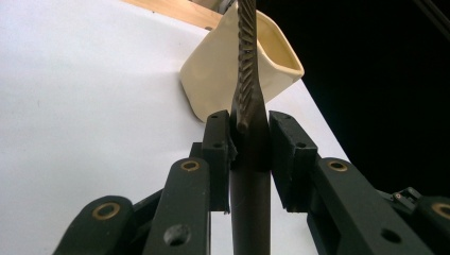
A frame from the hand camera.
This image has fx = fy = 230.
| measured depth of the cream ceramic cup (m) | 0.24 |
